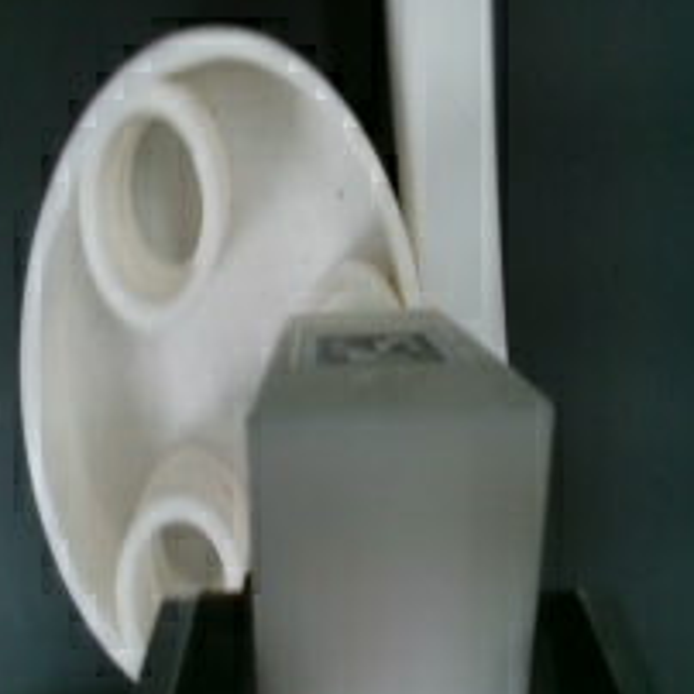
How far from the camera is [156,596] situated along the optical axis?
15.5 cm

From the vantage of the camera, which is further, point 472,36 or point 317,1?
point 317,1

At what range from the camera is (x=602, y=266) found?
169mm

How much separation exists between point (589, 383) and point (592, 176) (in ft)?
0.12

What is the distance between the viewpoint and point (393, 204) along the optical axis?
0.458ft

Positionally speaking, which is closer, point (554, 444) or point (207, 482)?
point (207, 482)

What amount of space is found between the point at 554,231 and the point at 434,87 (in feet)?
0.19

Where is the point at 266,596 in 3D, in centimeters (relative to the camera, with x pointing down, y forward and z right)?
(1.9, 7.3, -1.1)

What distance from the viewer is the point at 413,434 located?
0.07 metres

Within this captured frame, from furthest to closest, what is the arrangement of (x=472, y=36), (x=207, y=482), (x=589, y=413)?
(x=589, y=413) → (x=207, y=482) → (x=472, y=36)

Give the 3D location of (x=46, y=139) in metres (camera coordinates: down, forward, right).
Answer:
(-0.033, 0.155, -0.085)

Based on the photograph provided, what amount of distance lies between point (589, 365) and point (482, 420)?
117 mm

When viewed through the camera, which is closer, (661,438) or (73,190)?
(73,190)

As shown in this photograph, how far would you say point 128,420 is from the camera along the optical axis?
160mm

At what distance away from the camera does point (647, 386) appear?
17.6cm

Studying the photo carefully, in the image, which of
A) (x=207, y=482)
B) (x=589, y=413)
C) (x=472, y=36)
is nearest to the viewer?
(x=472, y=36)

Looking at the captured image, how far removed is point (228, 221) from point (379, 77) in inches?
1.94

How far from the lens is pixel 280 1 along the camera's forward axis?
15.3 centimetres

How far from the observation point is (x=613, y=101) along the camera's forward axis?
16.2 centimetres

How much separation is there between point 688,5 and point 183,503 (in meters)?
0.17

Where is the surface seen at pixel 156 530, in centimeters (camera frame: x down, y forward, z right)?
(2.8, 15.0, -5.2)

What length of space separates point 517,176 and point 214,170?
0.09 meters

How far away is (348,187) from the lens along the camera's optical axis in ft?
0.50
